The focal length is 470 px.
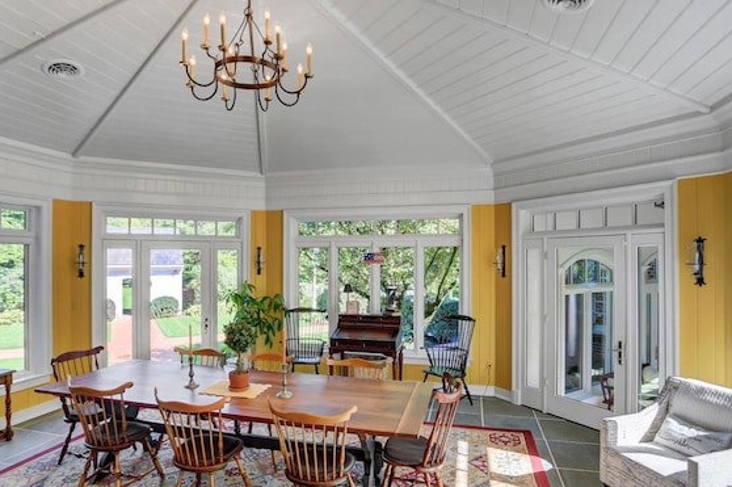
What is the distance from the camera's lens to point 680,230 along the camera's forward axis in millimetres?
4195

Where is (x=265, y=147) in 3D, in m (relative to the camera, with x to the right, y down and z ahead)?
(-1.31, -1.24, 6.06)

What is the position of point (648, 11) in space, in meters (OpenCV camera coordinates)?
(1.75, -1.43, 2.95)

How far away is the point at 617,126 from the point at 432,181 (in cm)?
233

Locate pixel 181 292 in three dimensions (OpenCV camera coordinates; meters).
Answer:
(-2.53, 0.67, 6.32)

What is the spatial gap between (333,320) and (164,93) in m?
3.58

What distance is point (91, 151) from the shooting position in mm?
5590

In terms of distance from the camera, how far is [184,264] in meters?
6.37

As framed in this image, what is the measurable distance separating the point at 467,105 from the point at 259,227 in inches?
136

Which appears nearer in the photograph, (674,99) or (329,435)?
(674,99)

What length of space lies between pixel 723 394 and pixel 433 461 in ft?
6.96

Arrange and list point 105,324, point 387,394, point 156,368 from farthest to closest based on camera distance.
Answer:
1. point 105,324
2. point 156,368
3. point 387,394

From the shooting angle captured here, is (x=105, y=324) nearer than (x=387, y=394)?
No

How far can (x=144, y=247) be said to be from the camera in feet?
20.1

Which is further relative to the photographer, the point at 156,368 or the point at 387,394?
the point at 156,368

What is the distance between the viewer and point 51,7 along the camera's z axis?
11.0ft

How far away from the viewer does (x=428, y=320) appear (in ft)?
20.8

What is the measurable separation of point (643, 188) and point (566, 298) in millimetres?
1455

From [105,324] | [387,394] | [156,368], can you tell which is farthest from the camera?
[105,324]

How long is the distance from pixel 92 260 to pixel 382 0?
4654mm

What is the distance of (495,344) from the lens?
605cm

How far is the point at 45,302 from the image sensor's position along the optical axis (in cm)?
537

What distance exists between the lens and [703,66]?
3.34 meters
